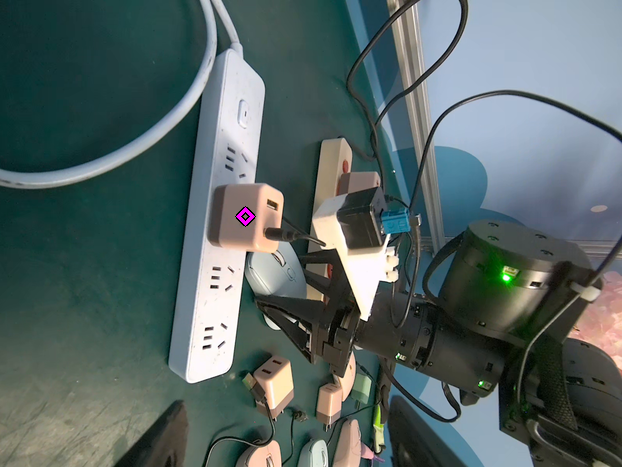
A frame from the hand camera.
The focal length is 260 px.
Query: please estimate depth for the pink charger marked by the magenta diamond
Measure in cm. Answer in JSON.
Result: {"result_cm": 17.0}
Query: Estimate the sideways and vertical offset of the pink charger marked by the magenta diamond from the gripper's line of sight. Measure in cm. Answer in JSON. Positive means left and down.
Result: {"left_cm": 2.8, "down_cm": -3.1}
